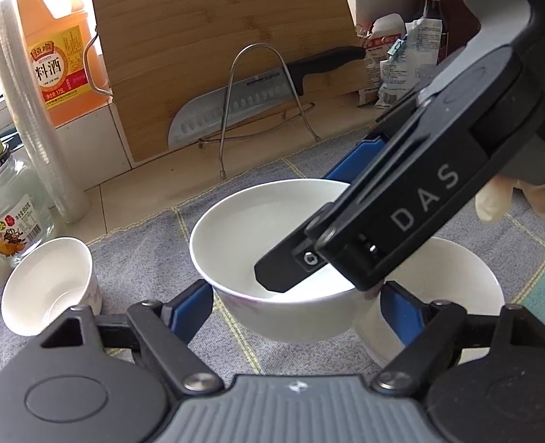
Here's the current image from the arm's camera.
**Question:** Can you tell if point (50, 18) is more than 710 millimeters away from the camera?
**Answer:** no

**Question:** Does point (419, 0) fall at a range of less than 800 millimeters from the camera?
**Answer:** yes

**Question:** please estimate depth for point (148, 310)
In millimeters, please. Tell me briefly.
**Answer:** Approximately 99 millimeters.

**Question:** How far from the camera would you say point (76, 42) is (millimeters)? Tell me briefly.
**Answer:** About 324 millimeters from the camera.

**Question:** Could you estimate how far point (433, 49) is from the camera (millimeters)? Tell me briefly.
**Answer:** Approximately 450 millimeters.

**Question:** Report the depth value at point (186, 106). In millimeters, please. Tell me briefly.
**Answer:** It's about 359 millimeters away.

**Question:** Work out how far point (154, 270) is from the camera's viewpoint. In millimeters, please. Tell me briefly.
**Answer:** 304 millimeters.

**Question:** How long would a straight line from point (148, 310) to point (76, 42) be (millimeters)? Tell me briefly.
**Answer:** My estimate is 401 millimeters.

